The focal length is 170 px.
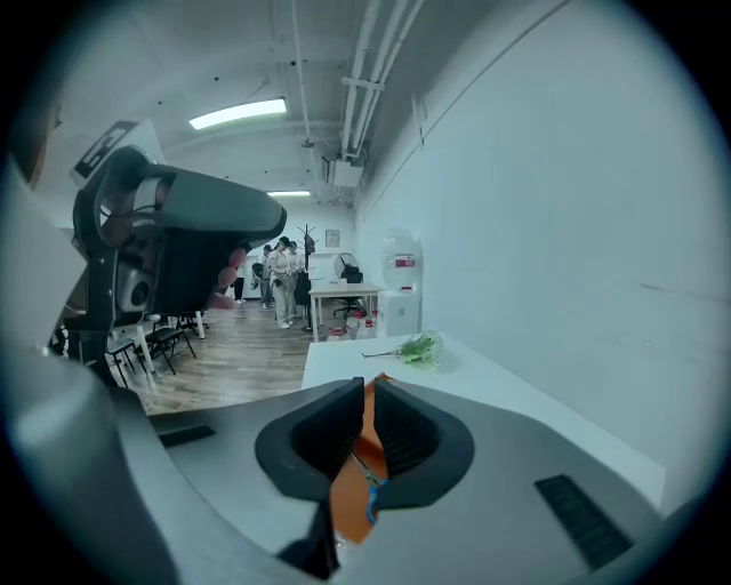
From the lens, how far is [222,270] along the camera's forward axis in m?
0.105

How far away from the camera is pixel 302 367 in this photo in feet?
5.876

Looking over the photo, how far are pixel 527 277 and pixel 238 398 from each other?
211.6 centimetres

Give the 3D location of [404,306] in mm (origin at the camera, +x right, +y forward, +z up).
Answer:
(305, 1388, -110)

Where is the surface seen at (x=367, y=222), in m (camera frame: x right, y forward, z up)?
(-0.007, 3.494, 1.502)

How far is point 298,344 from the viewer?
2341 mm

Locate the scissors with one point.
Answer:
(372, 495)

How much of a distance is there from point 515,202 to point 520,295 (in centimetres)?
37.6

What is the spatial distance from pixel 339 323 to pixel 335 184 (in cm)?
295.7

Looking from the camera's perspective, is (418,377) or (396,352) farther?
(396,352)

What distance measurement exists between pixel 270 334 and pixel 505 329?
9.854ft

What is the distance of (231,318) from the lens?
10.326 feet

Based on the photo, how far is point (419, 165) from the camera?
1.250 m

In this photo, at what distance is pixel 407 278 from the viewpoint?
1402mm

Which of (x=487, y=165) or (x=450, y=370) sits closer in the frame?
(x=450, y=370)

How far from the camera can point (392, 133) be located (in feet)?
5.777

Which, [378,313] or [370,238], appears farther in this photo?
[370,238]

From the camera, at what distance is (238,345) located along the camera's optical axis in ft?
6.876
